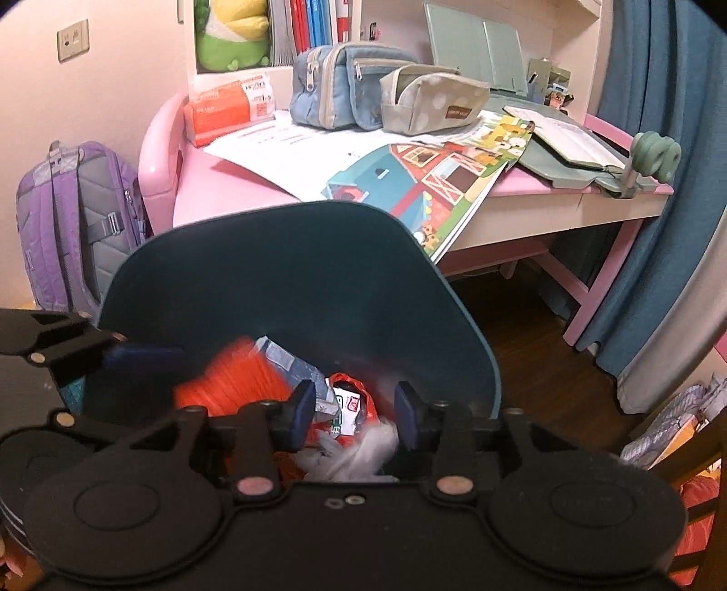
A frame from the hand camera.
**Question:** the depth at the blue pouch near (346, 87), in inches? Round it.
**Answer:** 12 in

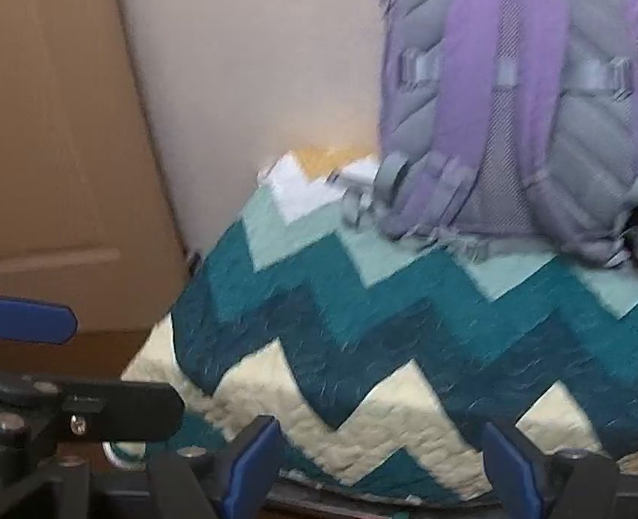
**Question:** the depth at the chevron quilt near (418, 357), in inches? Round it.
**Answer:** 21 in

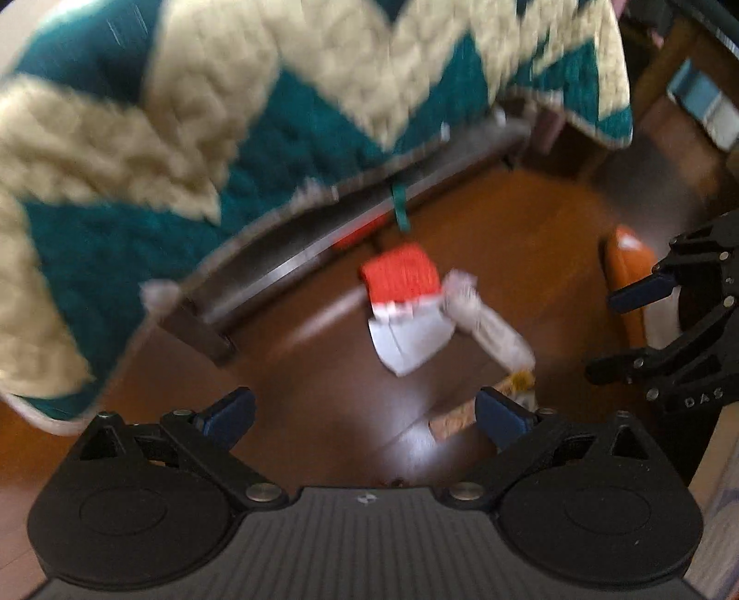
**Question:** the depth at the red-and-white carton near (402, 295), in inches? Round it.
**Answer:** 16 in

